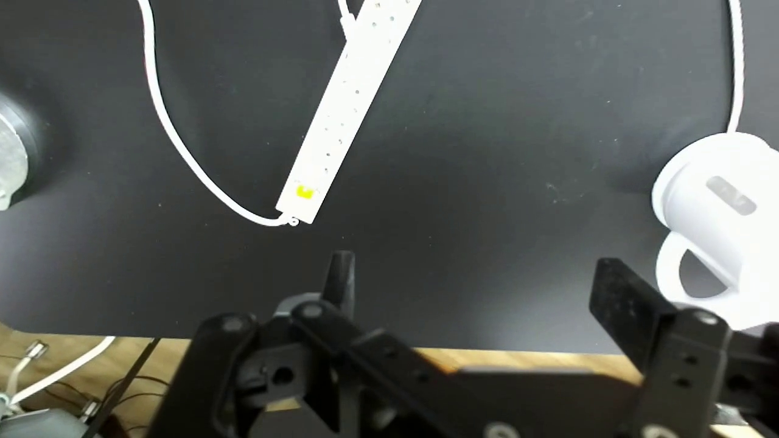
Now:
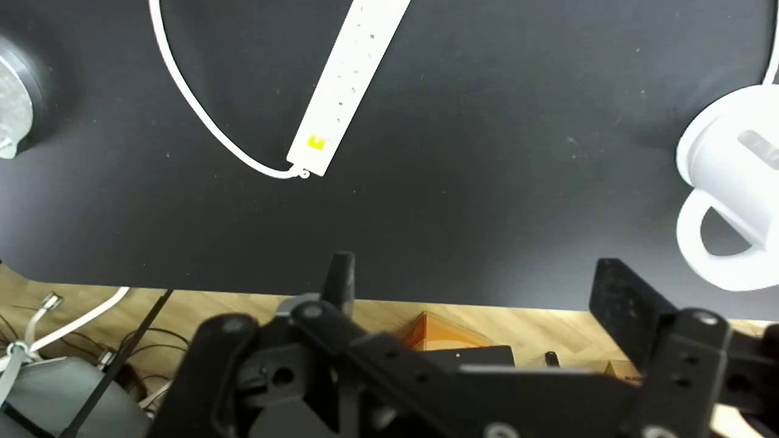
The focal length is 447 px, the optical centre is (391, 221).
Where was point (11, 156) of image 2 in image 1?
[4, 207]
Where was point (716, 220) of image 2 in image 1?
[692, 262]
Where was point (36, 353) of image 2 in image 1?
[18, 405]
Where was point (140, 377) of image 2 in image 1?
[125, 428]
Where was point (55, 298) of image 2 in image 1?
[40, 346]
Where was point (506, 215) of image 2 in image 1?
[491, 258]
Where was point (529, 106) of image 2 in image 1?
[508, 154]
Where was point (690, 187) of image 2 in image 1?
[667, 230]
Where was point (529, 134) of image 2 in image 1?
[510, 180]
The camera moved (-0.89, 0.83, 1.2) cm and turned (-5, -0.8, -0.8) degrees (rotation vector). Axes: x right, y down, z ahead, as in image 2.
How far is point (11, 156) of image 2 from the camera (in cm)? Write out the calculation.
In image 1: (4, 207)
Lens distortion: small
With the camera's turn undone = (4, 207) rotated by (5, 0.8, 0.8) degrees = (13, 163)
Shift in y = 163 - 156 = 7 px, too small to triangulate
Depth ≈ 59.2 cm
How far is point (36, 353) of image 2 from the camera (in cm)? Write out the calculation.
In image 1: (18, 405)
Lens distortion: small
With the camera's turn undone = (18, 405) rotated by (5, 0.8, 0.8) degrees = (37, 354)
Shift in x = 37 - 36 = 1 px, too small to triangulate
Depth ≈ 226.2 cm
